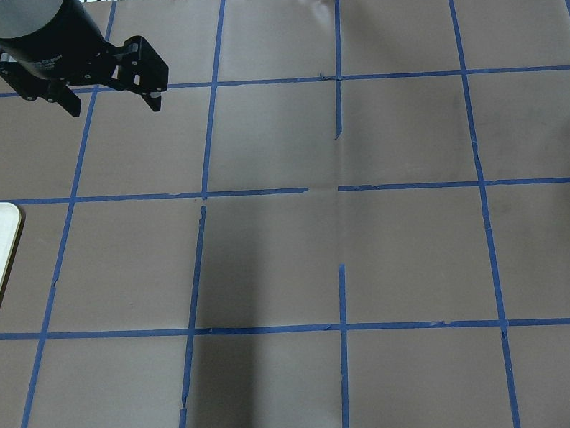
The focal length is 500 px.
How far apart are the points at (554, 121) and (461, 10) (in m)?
0.31
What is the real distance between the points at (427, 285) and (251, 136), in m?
0.42
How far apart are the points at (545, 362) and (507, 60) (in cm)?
56.3
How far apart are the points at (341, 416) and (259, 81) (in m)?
0.62
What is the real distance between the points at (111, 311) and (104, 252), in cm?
10.5
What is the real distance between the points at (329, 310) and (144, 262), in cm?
32.3
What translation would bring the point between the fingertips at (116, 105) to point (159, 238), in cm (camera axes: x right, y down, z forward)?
-5.5, 17.4, 30.2
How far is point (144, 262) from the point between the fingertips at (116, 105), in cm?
36.1
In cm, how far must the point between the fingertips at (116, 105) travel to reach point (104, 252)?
38.6
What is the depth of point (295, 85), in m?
0.98
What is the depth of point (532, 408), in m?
0.72
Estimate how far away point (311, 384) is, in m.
0.75
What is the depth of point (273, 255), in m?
0.84
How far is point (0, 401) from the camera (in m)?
0.77
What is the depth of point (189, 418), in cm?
74.2
